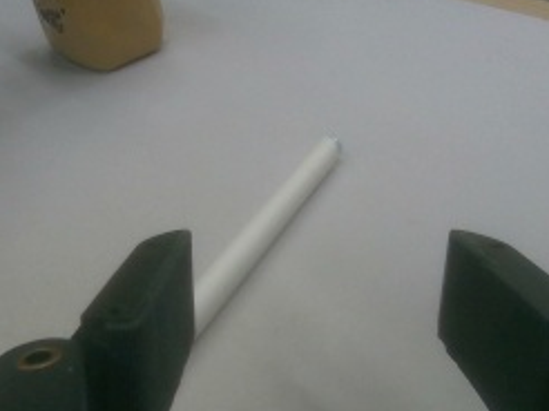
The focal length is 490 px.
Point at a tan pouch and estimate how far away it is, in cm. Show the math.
Location: (97, 3)
Edges: (41, 17), (161, 17)
Span in pixels = 161 - 41 = 120 px
Physical span ≈ 7.2 cm
Distance from the camera = focal length · physical span / span in pixels = 490 · 7.2 / 120 = 29.4 cm
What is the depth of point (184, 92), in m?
0.281
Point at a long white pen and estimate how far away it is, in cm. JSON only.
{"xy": [219, 282], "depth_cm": 17.5}
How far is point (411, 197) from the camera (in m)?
0.212
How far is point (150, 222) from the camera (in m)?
0.207
